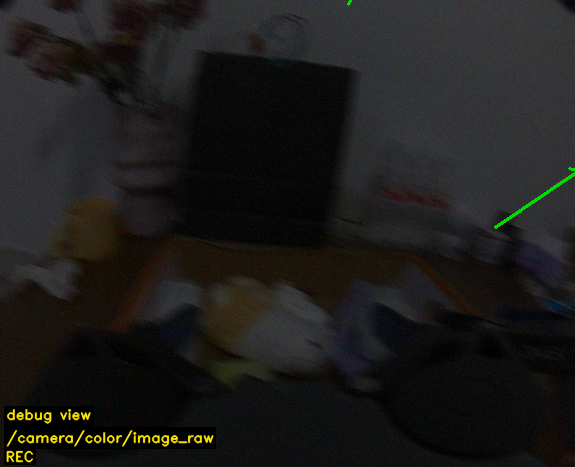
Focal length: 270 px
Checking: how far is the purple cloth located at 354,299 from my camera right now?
28.4 cm
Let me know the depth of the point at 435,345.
7.6 cm
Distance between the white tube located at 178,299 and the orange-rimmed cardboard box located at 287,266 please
16.0 cm
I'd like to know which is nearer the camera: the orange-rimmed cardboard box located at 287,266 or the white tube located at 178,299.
The white tube
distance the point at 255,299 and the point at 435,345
16.4 cm
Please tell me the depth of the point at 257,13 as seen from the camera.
38.0 cm
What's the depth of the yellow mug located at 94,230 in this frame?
33.0 cm
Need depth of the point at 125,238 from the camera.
42.9 cm
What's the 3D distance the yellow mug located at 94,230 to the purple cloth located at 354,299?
37.6 cm
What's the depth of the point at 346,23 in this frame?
39.6 cm
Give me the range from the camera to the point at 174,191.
48.6 cm
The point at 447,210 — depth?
52.7 cm
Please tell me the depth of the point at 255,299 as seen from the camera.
22.0 cm
